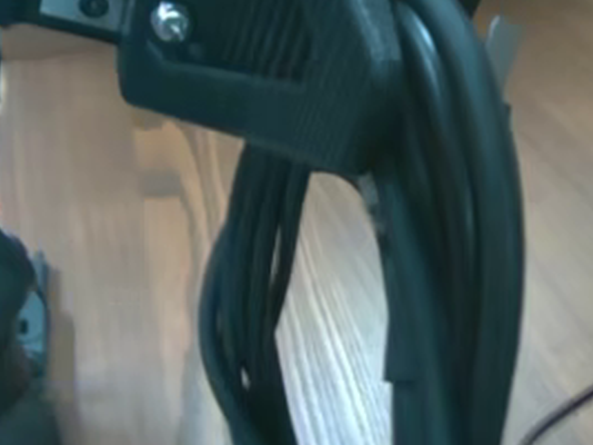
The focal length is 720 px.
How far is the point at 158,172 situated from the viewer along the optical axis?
2.476 feet

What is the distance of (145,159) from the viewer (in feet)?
2.535

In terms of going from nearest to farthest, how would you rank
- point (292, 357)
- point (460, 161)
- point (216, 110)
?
point (460, 161) < point (216, 110) < point (292, 357)

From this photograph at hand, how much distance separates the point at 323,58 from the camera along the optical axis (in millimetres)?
91

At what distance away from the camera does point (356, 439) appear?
0.512 meters

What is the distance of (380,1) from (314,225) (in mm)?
588

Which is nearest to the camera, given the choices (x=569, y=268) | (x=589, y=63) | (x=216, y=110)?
(x=216, y=110)

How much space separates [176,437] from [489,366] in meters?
0.476

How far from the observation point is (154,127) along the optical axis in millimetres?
814

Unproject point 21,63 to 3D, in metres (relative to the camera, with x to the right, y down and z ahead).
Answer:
(-0.345, -0.203, 0.947)

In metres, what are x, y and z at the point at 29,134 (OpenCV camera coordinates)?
(-0.289, -0.098, 0.825)

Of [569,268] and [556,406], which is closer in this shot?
[556,406]

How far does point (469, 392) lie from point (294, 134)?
0.040 metres

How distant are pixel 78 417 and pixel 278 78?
1.641ft

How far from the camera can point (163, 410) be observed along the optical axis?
54.7 cm

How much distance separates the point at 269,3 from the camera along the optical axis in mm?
107

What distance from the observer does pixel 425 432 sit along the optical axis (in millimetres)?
85

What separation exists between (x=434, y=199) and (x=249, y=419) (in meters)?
0.076

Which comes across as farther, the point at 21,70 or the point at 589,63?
the point at 21,70

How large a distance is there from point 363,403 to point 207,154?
0.344 meters

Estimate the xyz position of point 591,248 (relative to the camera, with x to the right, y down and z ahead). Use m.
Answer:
(0.266, 0.024, 0.622)

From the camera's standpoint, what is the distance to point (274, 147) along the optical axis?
102 millimetres

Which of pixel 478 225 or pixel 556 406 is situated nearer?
pixel 478 225
